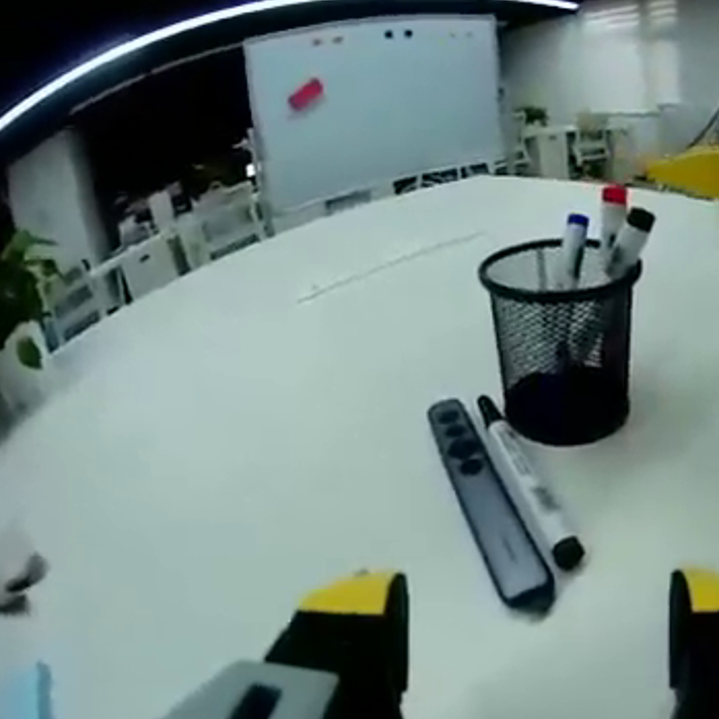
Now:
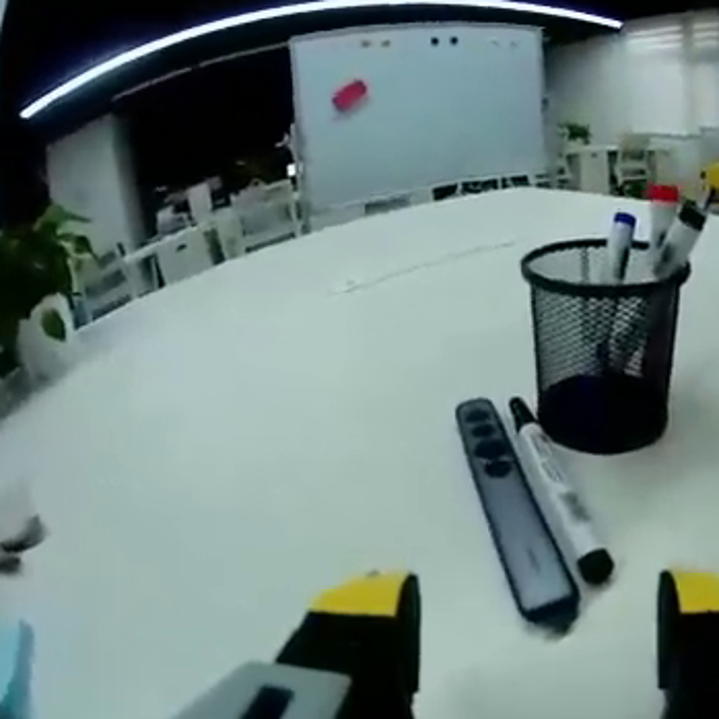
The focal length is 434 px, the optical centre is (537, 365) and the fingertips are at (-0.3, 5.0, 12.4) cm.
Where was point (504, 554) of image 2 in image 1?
[483, 547]
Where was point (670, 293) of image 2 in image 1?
[623, 292]
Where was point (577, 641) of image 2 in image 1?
[556, 624]
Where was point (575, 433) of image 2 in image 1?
[541, 426]
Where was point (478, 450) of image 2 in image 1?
[452, 450]
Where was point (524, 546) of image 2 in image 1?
[501, 539]
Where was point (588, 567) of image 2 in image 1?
[560, 555]
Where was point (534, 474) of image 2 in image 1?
[505, 470]
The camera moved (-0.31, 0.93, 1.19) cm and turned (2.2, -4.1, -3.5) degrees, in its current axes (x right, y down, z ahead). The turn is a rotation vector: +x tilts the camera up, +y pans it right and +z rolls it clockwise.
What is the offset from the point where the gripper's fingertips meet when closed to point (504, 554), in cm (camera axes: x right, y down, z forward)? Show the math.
Match in image 1: (483, 547)
Lens distortion: small
Corrected for the turn = (483, 547) rotated by (-2.2, 4.1, 3.5) degrees = (502, 563)
Shift in y = 563 - 554 = 9 px, too small to triangulate
Depth by eye ≈ 16.7 cm
Right of the camera ≈ -1.4 cm
Down from the camera ≈ 7.8 cm
From the fingertips = (right, down, depth) - fingertips = (-1.4, 7.8, 16.7) - (-0.3, 5.0, 12.4) = (-1.1, 2.8, 4.3) cm
Between the fingers? no
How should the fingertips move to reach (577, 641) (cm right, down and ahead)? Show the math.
Match in image 1: (556, 624)
Lens distortion: too large to triangulate
Depth by eye ≈ 14.1 cm
Right of the camera ≈ 1.6 cm
Down from the camera ≈ 10.6 cm
From the fingertips = (right, down, depth) - fingertips = (1.6, 10.6, 14.1) - (-0.3, 5.0, 12.4) = (1.9, 5.6, 1.7) cm
Between the fingers? no
